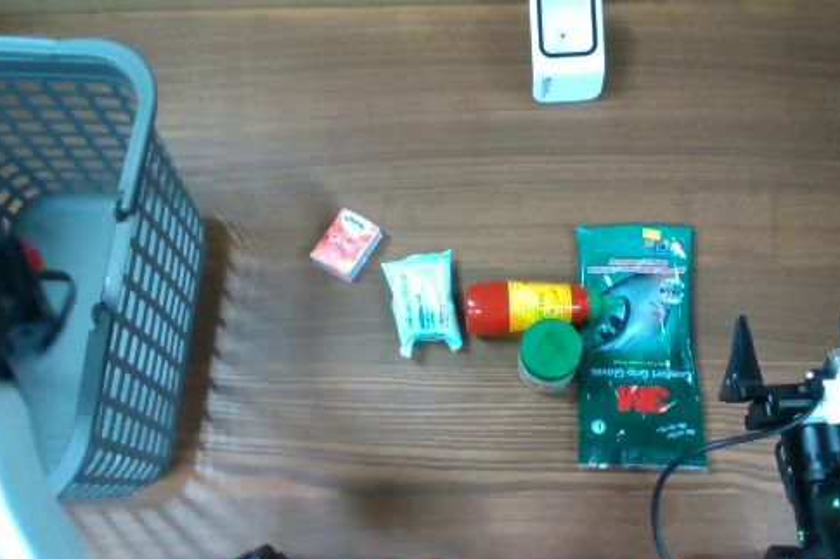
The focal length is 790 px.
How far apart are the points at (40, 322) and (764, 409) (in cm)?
56.9
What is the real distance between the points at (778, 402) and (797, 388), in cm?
2.2
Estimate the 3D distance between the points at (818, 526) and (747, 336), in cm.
17.2
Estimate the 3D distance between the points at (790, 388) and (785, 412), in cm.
2.1
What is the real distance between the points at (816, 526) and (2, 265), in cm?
63.5
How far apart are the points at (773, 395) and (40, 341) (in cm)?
57.3
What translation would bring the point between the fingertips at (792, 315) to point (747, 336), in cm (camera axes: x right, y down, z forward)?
-5.0, 1.9, -2.4
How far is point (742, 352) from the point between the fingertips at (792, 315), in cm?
7.6
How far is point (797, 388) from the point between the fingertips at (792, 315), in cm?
8.8
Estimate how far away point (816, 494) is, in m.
0.64
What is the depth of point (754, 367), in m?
0.69
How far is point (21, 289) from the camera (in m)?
0.52
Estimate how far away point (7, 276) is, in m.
0.50
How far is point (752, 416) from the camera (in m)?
0.71
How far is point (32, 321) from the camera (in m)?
0.55
